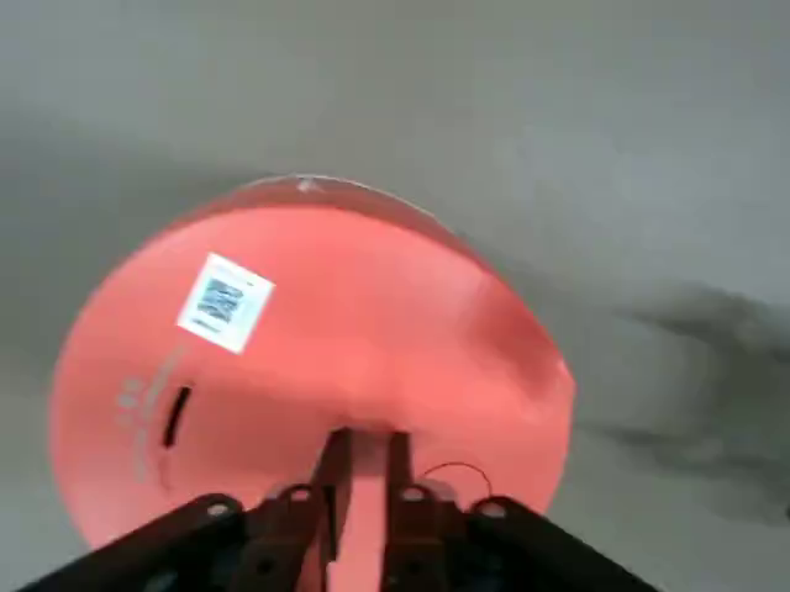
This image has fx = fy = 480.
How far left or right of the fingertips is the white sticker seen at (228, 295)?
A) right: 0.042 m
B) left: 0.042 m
B)
